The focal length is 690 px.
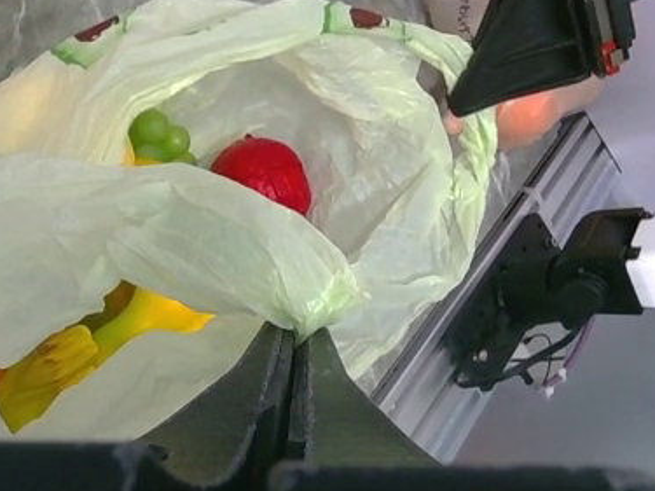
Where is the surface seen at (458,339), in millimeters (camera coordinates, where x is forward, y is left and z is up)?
(608, -116, -84)

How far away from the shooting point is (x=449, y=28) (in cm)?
64.9

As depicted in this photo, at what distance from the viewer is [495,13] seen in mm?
382

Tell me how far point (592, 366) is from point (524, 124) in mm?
276

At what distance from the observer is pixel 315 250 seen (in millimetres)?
144

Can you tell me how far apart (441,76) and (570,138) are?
1.456 feet

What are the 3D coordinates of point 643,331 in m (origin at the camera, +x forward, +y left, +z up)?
(0.807, -0.375, -0.102)

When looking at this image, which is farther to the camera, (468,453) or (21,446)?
(468,453)

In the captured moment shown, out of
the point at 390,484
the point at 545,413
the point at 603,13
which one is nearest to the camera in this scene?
the point at 390,484

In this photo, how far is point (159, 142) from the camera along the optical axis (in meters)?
0.401

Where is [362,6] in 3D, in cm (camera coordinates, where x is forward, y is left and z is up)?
(62.8, -3.2, 22.0)

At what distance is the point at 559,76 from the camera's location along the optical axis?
389 millimetres

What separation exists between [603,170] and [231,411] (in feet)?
2.699

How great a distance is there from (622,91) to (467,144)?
0.468 metres

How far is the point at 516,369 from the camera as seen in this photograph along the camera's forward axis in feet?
2.062

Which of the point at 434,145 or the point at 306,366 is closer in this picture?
the point at 306,366

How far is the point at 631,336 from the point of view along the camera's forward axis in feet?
2.586

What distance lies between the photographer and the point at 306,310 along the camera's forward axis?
0.135m

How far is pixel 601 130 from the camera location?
0.833 m

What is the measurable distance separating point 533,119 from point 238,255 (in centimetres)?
55.4

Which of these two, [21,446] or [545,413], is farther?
[545,413]

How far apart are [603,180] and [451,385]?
0.375 meters

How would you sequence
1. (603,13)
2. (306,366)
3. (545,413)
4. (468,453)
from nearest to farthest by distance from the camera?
(306,366), (603,13), (468,453), (545,413)
